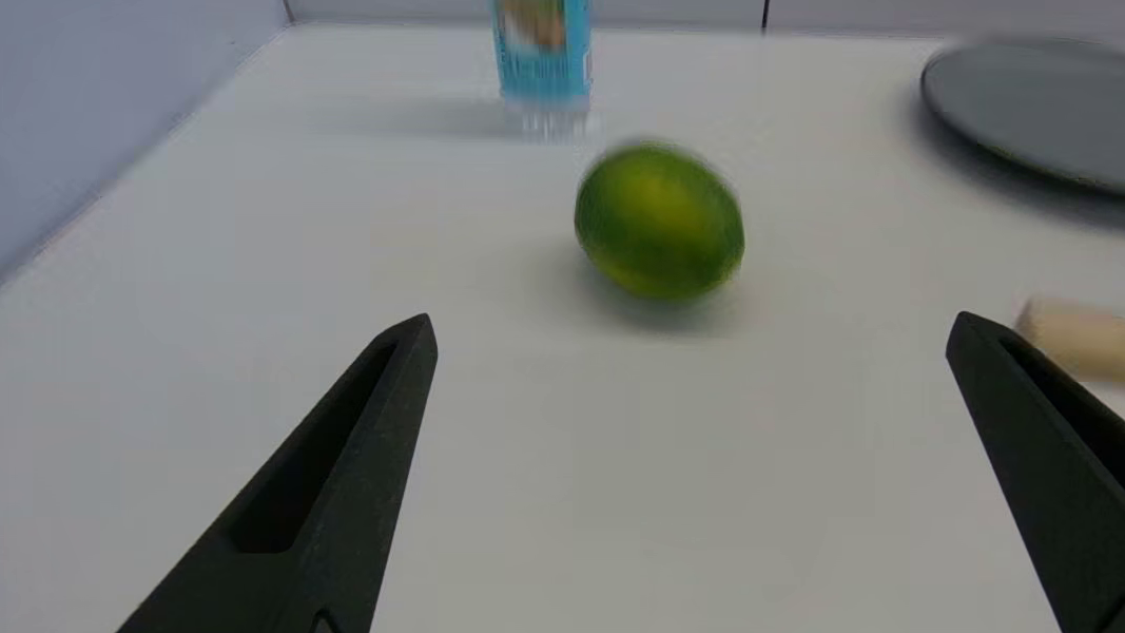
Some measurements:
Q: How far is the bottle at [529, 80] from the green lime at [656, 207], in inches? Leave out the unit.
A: 7.2
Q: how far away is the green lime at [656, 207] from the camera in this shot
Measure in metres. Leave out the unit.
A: 0.285
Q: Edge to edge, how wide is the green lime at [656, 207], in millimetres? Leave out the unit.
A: 76
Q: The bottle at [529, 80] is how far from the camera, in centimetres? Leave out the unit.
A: 41.4
